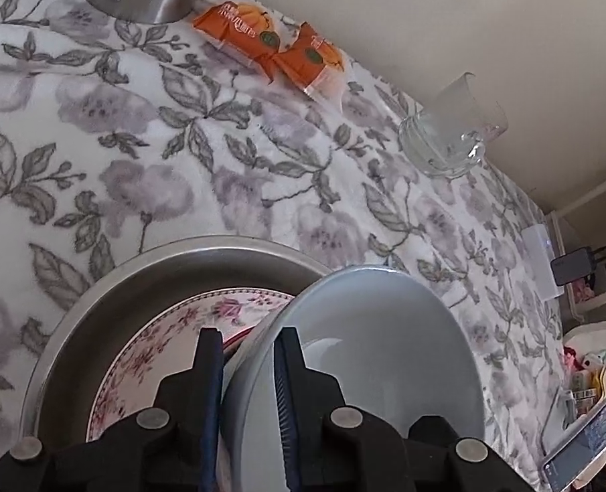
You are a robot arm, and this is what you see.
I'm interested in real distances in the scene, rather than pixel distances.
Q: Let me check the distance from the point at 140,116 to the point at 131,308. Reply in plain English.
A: Taking depth into account, the point at 140,116 and the point at 131,308 are 0.168 m apart.
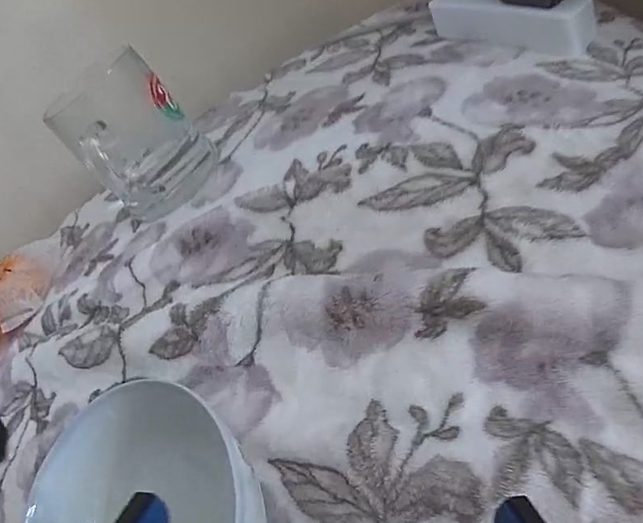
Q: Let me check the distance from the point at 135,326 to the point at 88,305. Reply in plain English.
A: Taking depth into account, the point at 135,326 and the point at 88,305 are 0.075 m apart.
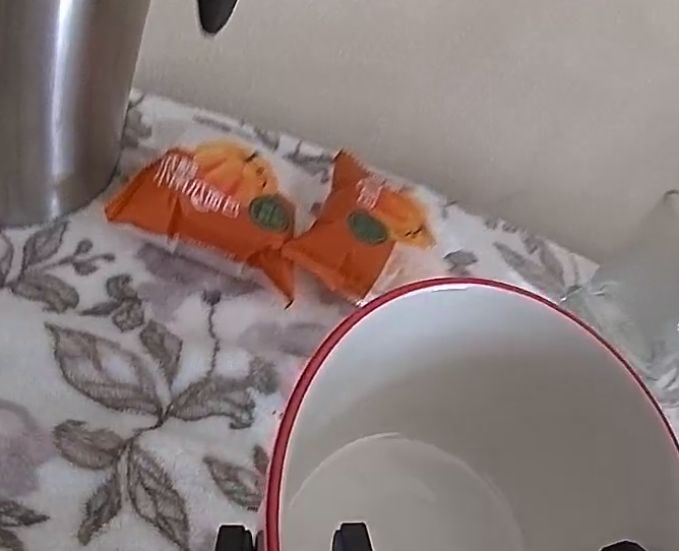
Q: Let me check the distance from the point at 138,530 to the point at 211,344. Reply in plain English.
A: Taking depth into account, the point at 138,530 and the point at 211,344 are 0.089 m apart.
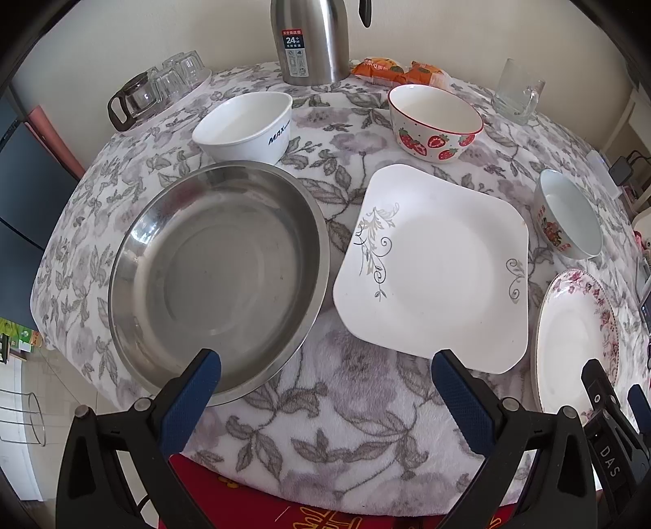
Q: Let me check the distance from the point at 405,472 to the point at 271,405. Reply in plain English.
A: Taking depth into account, the point at 405,472 and the point at 271,405 are 0.123 m apart.
